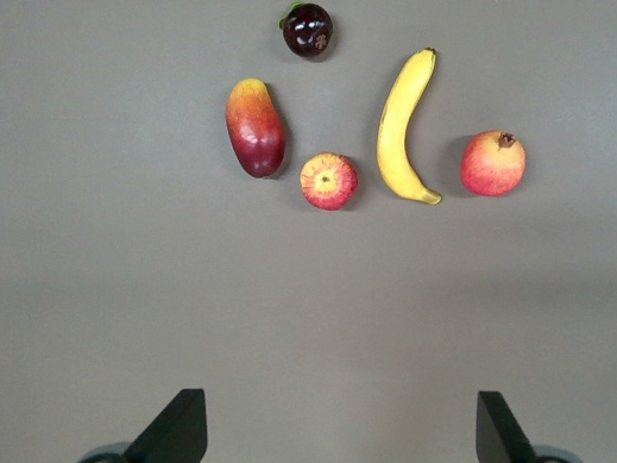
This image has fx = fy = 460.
From the camera's perspective, is 'to the right of the banana' a wrong description of where the apple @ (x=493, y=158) is?
Answer:
No.
To back off from the apple, should the gripper head left or right in the camera's view?
Answer:
Left.
